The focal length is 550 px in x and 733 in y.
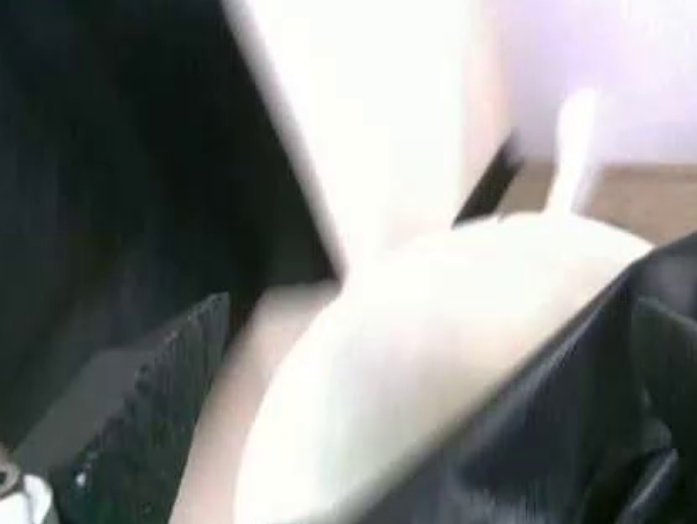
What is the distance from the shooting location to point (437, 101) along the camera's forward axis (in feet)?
2.438

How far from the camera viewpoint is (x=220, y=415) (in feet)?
1.738

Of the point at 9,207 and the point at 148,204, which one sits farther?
the point at 148,204

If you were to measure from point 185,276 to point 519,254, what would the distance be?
0.255m

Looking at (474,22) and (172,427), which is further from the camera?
(474,22)

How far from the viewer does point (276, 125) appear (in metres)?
0.423

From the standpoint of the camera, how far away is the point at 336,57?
1.991 ft

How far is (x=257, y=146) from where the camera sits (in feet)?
1.413

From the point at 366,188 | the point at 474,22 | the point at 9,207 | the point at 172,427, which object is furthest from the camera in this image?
the point at 474,22

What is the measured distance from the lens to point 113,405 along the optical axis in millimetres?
88

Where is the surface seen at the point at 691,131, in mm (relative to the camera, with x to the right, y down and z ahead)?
(454, -129, 692)

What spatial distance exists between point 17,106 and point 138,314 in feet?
0.402

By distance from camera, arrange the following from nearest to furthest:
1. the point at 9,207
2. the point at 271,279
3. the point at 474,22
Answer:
the point at 9,207, the point at 271,279, the point at 474,22

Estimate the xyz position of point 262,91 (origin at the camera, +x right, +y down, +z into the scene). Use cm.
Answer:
(-6.1, -9.2, 41.0)

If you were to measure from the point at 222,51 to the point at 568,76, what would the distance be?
55.7 centimetres

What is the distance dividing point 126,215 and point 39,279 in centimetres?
6.6

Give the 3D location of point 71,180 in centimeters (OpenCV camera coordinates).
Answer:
(-17.6, -3.8, 36.2)

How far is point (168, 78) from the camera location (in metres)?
0.401

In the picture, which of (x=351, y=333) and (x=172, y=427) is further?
(x=351, y=333)

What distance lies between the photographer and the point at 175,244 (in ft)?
1.412

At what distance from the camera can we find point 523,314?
37.2cm

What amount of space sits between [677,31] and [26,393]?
28.68 inches

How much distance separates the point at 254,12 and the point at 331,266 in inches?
7.67
